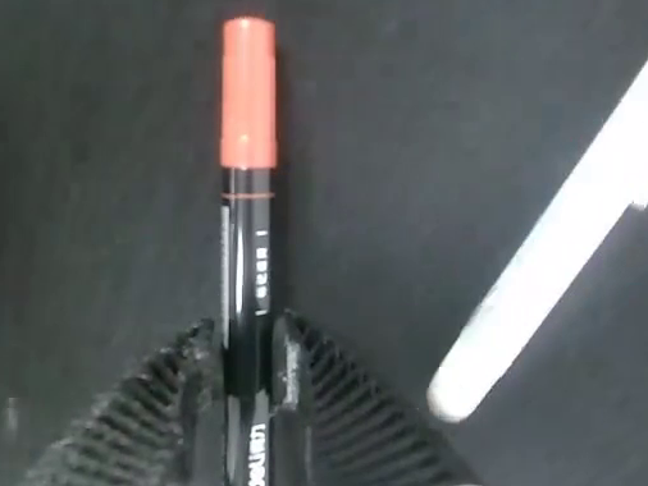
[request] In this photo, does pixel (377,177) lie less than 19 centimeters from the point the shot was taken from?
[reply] yes
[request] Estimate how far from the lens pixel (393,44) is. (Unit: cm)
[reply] 12.3
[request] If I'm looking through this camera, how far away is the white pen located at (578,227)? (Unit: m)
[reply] 0.132
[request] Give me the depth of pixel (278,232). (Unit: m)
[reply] 0.135
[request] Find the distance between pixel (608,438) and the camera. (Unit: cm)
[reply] 14.7
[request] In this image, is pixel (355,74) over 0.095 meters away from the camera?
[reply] yes
